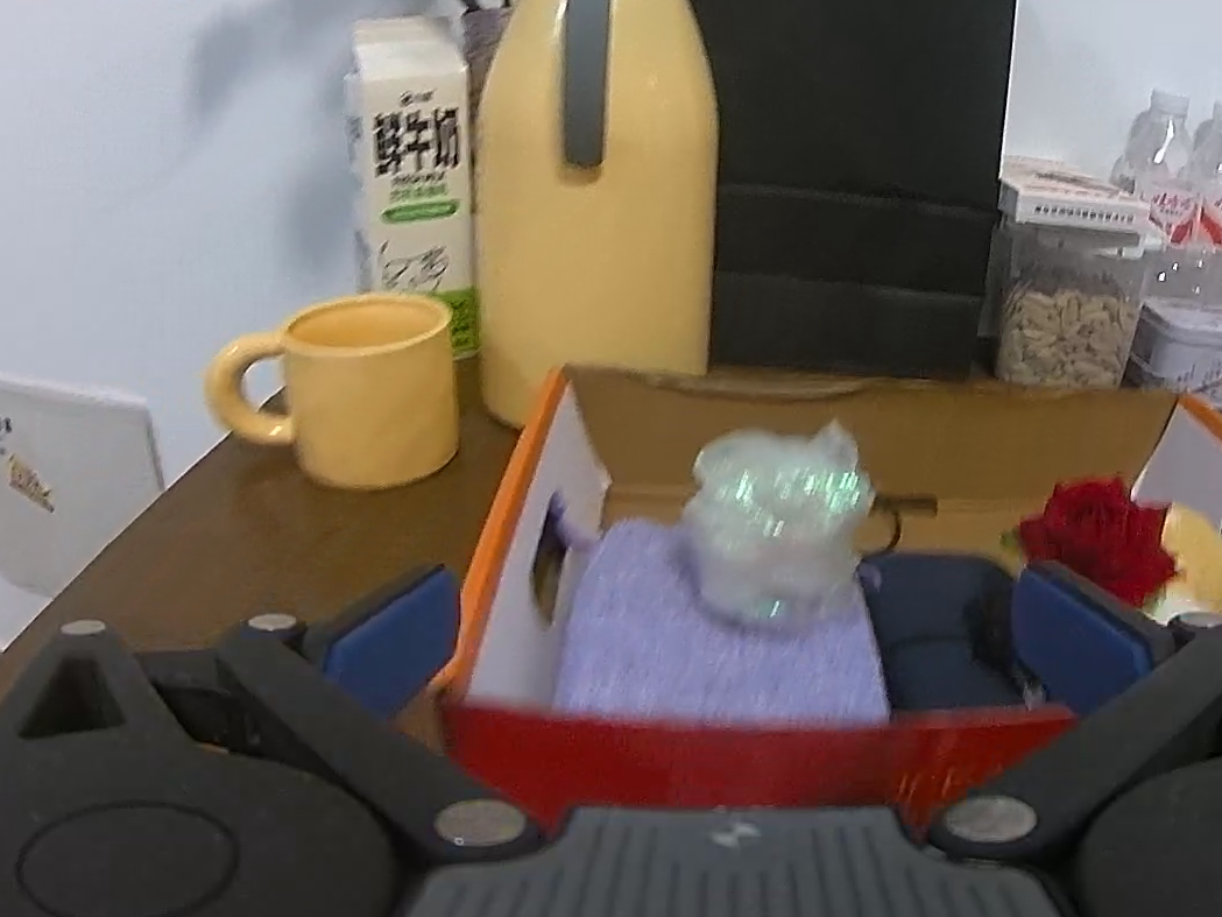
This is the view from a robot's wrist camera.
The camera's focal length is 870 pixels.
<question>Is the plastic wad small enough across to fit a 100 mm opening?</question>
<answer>yes</answer>
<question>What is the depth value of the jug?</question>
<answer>around 421 mm</answer>
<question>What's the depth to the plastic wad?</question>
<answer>around 254 mm</answer>
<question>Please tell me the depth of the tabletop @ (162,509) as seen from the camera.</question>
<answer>around 376 mm</answer>
